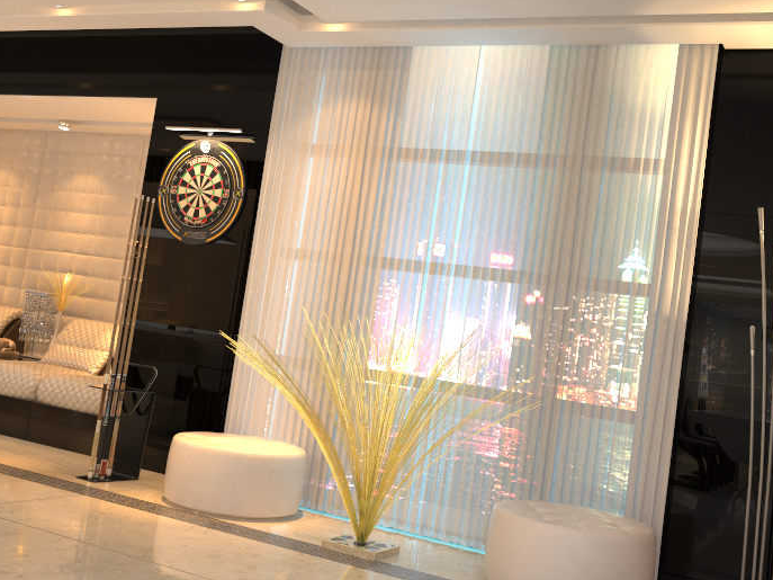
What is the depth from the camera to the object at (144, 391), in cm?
573.5
